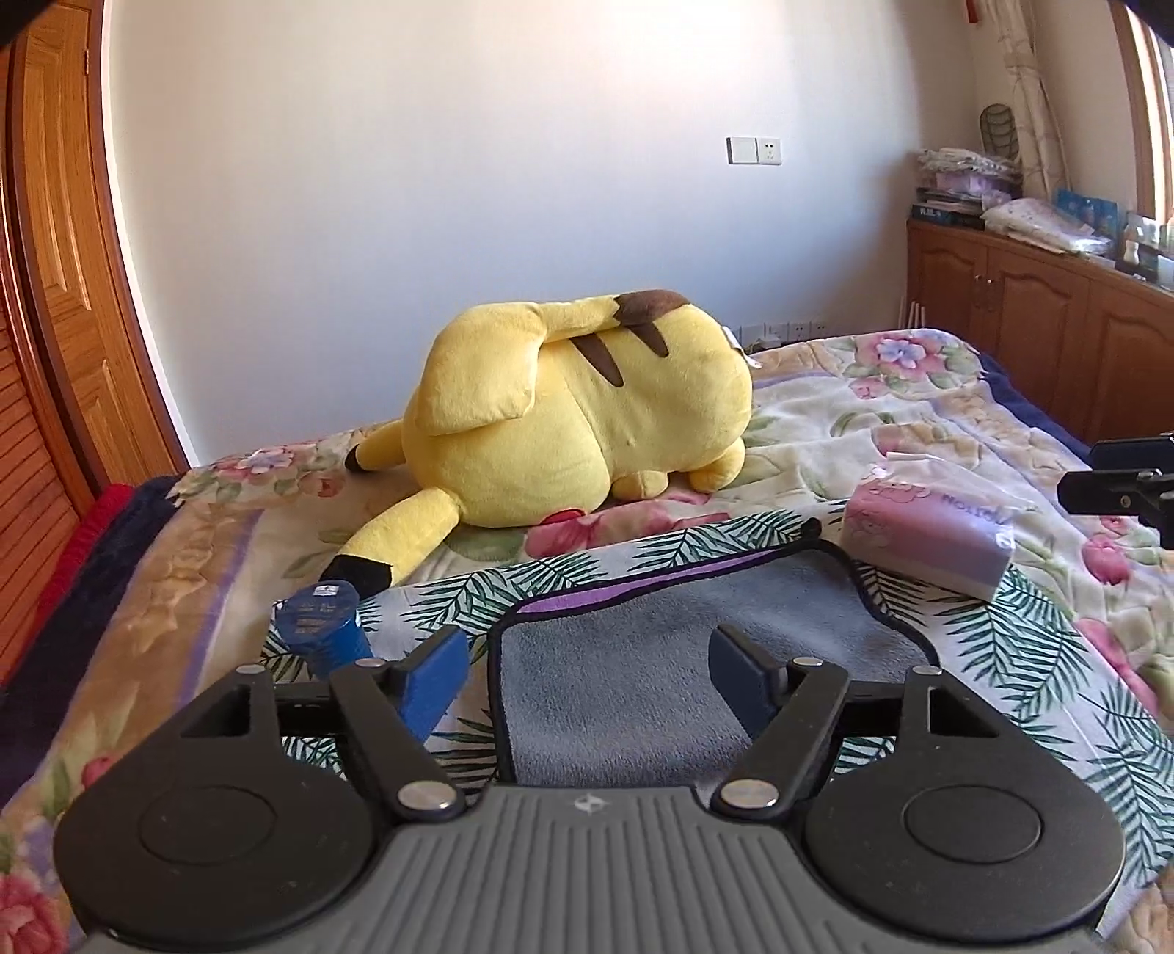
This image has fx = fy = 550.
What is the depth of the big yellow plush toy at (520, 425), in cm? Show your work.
Actual span ≈ 22.3 cm
Opposite edges: (484, 306), (548, 516)
Span in the image = √((548 - 484)² + (516 - 306)²) = 220 px
Distance = focal length · actual span / span in the image = 550 · 22.3 / 220 = 55.8 cm
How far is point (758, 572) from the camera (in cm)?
43.2
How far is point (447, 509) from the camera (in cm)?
52.0
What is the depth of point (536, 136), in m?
1.208
